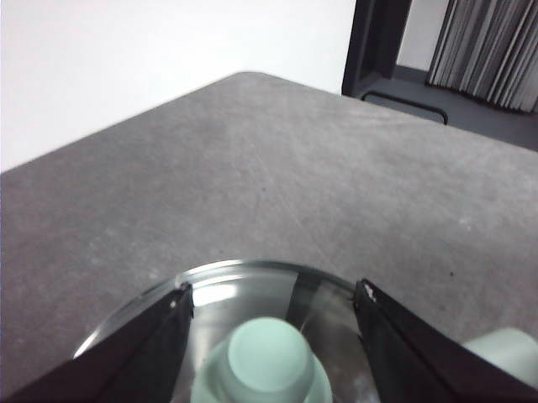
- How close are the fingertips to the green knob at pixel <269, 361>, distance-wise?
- 0.021 m away.
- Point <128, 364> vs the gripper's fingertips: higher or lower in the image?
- Point <128, 364> is lower in the image.
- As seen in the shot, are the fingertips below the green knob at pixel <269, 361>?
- No.
